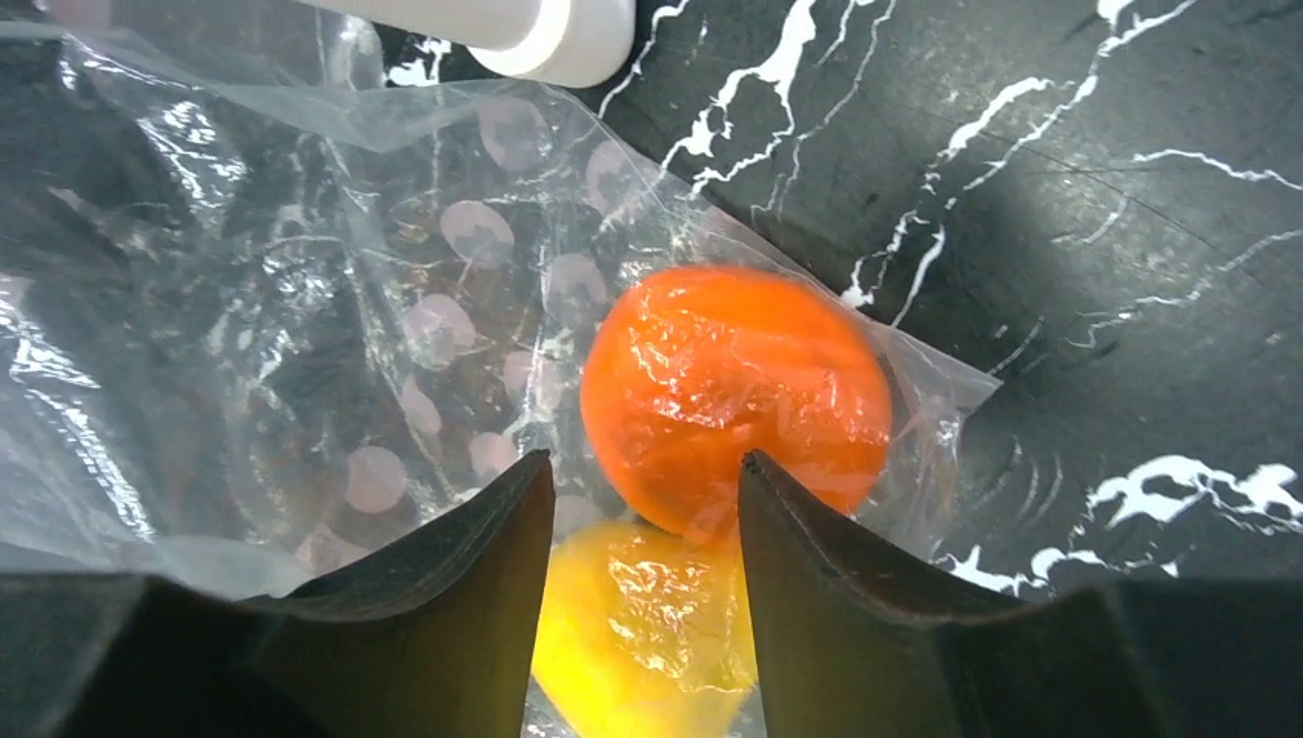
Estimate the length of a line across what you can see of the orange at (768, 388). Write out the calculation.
Physical size ≈ 8.0 cm
Endpoints: (586, 430), (877, 364)
Size in the image = sqrt((877 - 586)^2 + (430 - 364)^2) = 298 px
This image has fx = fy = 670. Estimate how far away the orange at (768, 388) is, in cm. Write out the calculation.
Depth = focal length * physical size / size in the image = 670 * 8.0 / 298 = 18.0 cm
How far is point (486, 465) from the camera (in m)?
0.264
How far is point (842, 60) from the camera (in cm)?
17.6
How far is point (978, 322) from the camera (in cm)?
17.9
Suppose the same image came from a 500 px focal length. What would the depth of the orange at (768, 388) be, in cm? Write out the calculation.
Depth = focal length * physical size / size in the image = 500 * 8.0 / 298 = 13.4 cm
